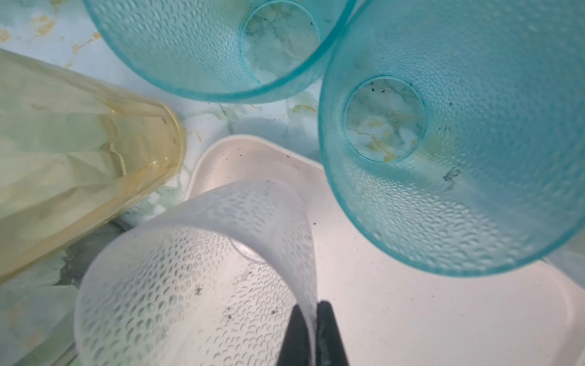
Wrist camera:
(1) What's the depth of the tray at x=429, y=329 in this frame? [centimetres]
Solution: 20.3
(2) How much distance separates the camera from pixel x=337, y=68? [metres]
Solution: 0.074
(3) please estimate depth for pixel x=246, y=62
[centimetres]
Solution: 18.4
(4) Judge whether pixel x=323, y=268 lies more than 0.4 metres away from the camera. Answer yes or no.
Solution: No
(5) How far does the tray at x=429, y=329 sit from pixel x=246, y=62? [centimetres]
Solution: 20.7
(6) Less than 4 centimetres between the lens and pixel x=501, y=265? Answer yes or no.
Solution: No
